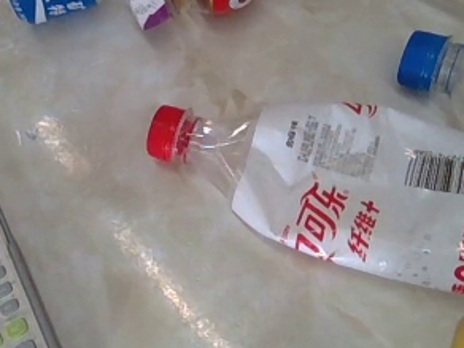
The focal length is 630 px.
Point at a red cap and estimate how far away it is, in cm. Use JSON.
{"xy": [169, 121], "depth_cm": 32.0}
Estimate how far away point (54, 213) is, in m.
0.343
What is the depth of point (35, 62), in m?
0.383
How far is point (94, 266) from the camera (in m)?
0.328
